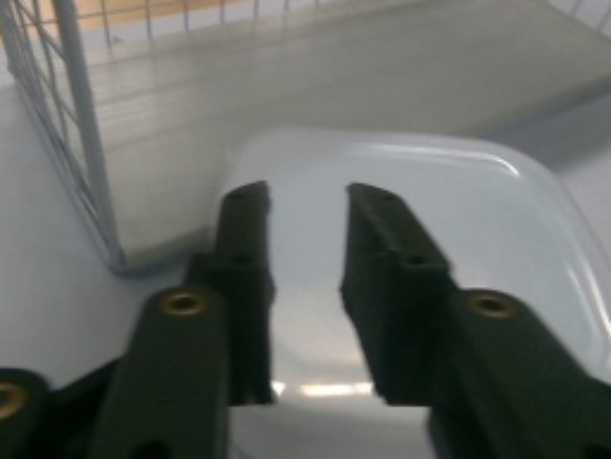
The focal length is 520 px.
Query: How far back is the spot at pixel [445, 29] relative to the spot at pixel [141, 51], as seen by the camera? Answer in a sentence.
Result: The front-to-back separation from the spot at pixel [141, 51] back to the spot at pixel [445, 29] is 7.2 cm.
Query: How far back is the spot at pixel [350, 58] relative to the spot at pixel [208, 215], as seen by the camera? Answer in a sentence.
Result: The front-to-back separation from the spot at pixel [208, 215] back to the spot at pixel [350, 58] is 10.4 cm.
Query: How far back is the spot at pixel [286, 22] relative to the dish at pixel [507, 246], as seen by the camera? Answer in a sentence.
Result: The front-to-back separation from the dish at pixel [507, 246] back to the spot at pixel [286, 22] is 8.7 cm.
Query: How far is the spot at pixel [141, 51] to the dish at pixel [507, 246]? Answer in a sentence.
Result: In the real scene, the spot at pixel [141, 51] and the dish at pixel [507, 246] are separated by 22.9 cm, point to point.
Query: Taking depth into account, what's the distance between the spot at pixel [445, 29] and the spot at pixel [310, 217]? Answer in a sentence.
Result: Measured point to point, the spot at pixel [445, 29] and the spot at pixel [310, 217] are 20.7 cm apart.
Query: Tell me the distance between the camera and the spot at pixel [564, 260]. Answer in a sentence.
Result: The spot at pixel [564, 260] is at a depth of 26.0 cm.
